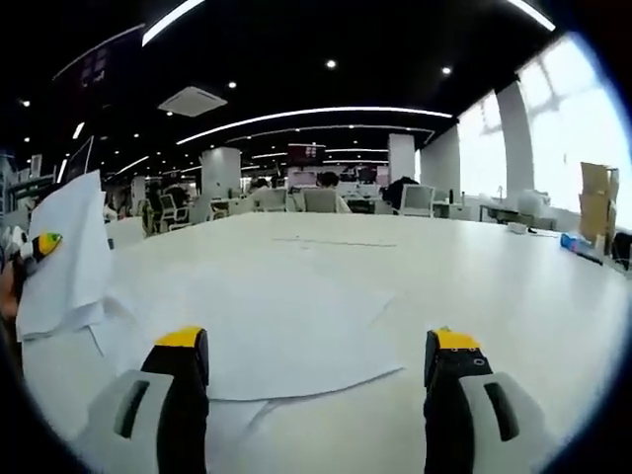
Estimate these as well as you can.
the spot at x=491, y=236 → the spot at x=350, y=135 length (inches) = 224.7
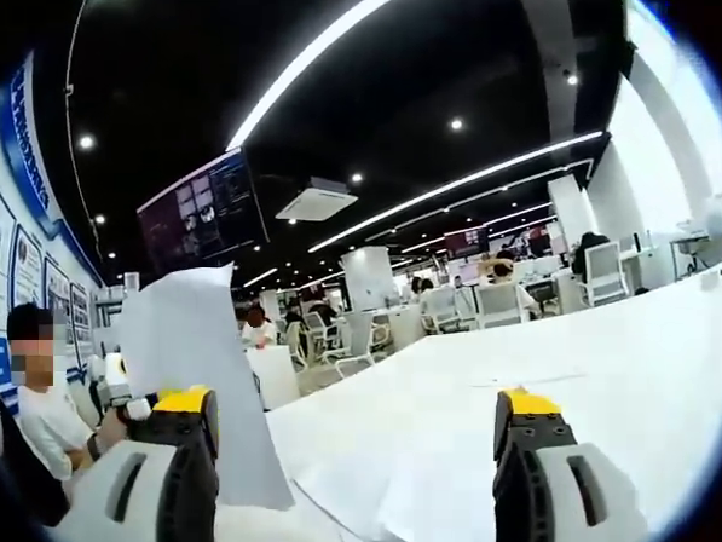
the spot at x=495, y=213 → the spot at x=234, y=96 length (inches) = 231.3
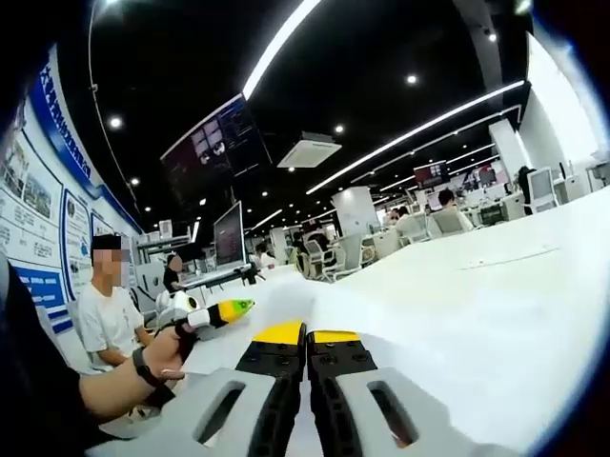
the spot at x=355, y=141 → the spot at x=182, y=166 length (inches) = 151.3
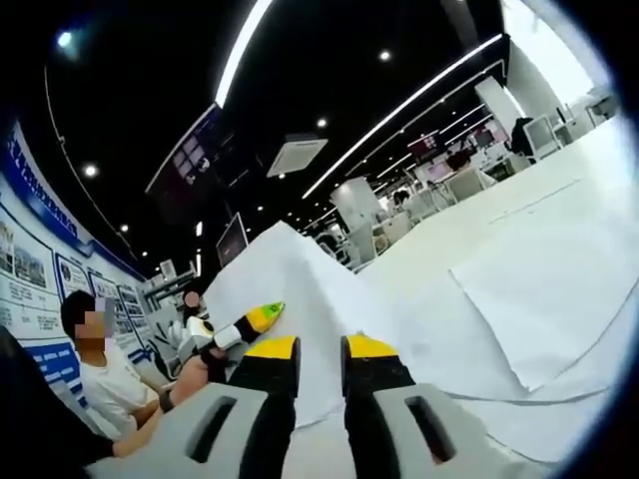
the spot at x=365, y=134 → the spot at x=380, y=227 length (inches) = 83.6
